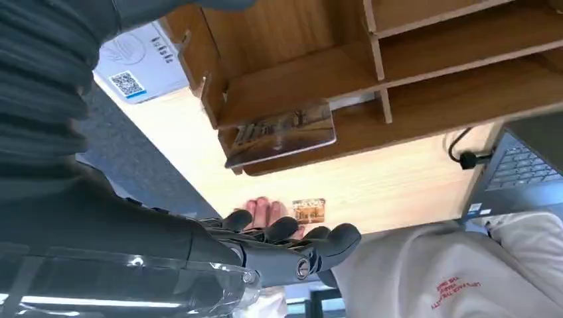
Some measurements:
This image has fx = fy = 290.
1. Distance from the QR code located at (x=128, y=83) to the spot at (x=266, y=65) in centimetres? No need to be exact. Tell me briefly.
Approximately 14 cm.
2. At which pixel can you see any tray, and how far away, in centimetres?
(x=425, y=73), 15 cm
